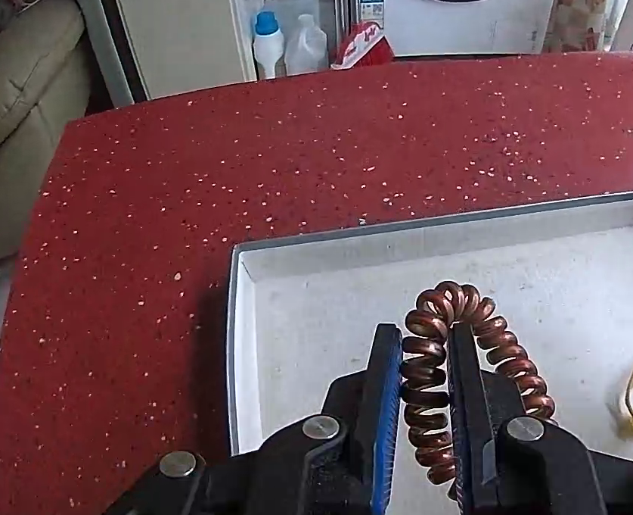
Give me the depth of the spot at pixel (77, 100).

92.6 centimeters

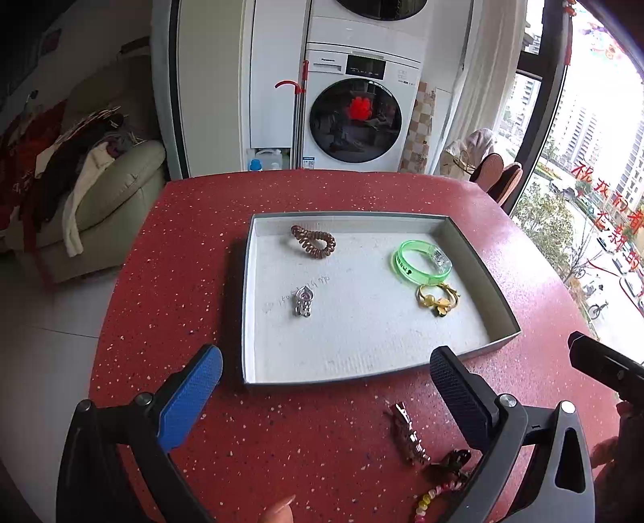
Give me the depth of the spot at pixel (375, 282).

28.5 centimeters

